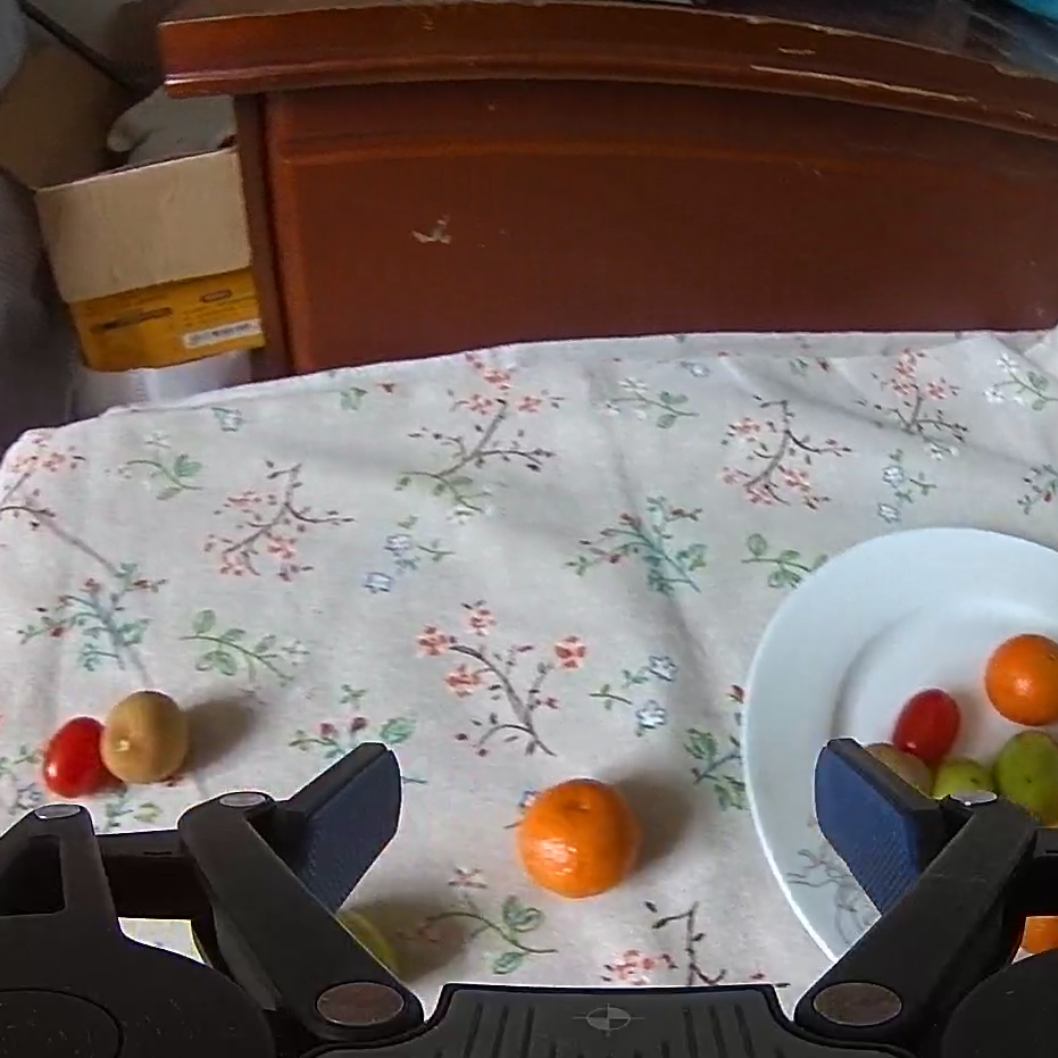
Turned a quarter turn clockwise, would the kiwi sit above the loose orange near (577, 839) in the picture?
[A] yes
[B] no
A
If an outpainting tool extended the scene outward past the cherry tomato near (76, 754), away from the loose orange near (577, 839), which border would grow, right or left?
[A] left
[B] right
A
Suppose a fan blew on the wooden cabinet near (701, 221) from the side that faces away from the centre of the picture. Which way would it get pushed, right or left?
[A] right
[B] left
B
